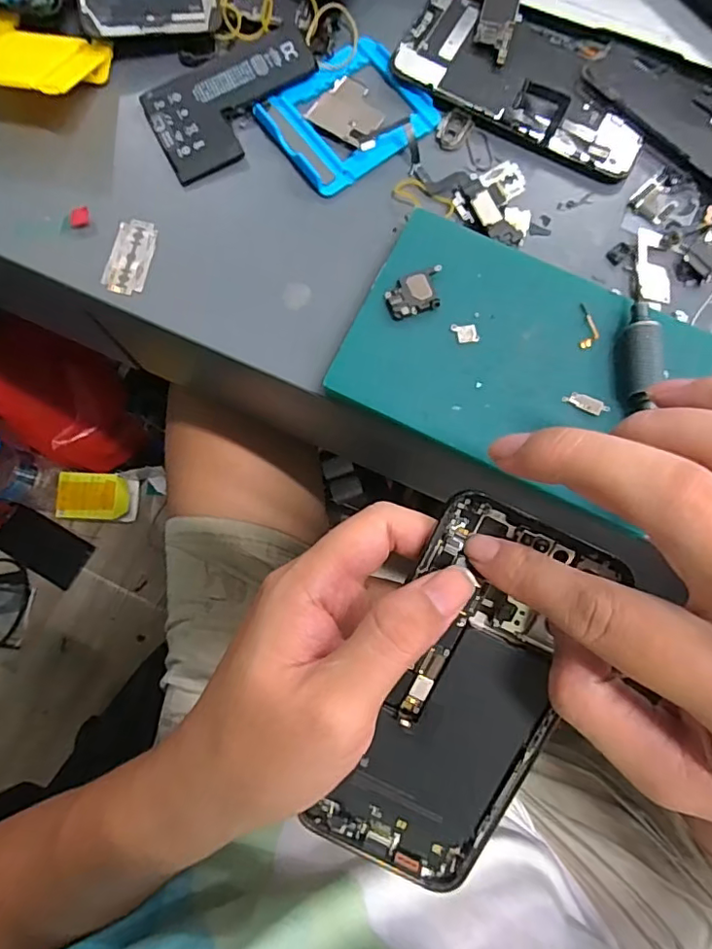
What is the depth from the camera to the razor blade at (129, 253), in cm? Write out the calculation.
Edges: (141, 220), (118, 294)
True size across the line of sight ≈ 4.0 cm
Size in pixels = √((141 - 118)² + (294 - 220)²) = 77 px
Focal length ≈ 550 px
Distance = focal length × true size / size in pixels = 550 × 4.0 / 77 = 28.6 cm
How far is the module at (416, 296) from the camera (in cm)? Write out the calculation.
Edges: (440, 265), (394, 320)
True size across the line of sight ≈ 3.5 cm
Size in pixels = √((440 - 394)² + (320 - 265)²) = 72 px
Distance = focal length × true size / size in pixels = 550 × 3.5 / 72 = 26.7 cm
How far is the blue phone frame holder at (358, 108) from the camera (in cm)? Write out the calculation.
Edges: (300, 174), (424, 92)
True size across the line of sight ≈ 8.1 cm
Size in pixels = √((424 - 300)² + (174 - 92)²) = 149 px
Distance = focal length × true size / size in pixels = 550 × 8.1 / 149 = 29.9 cm
